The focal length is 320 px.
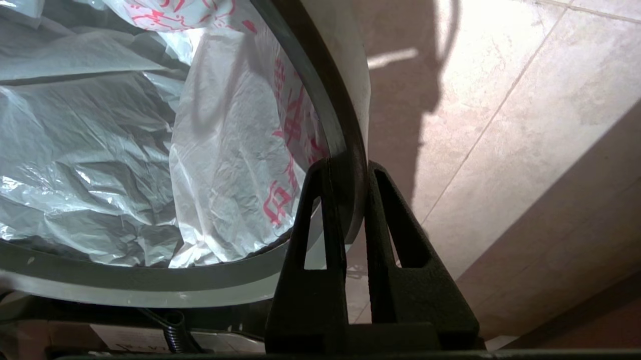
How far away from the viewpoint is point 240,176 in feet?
0.609

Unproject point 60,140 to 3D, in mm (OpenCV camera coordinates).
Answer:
(-155, -24, 192)

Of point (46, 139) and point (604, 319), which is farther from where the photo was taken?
point (604, 319)

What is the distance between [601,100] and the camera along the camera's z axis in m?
0.429

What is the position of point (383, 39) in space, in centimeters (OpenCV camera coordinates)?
(7.4, -16.8, 38.0)

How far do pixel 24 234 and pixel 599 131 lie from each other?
25.69 inches

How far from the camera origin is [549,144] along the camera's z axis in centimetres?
48.3

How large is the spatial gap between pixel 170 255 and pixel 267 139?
0.101 m

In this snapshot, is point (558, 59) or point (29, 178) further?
point (558, 59)

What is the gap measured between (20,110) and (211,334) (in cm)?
28.4

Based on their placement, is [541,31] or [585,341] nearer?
[541,31]

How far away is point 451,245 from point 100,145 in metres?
0.648

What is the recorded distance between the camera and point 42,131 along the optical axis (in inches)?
7.39

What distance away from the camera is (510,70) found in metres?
0.402

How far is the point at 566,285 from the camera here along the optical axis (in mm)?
775

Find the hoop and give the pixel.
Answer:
(325, 100)

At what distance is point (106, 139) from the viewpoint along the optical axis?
199mm

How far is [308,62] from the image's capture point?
87 millimetres
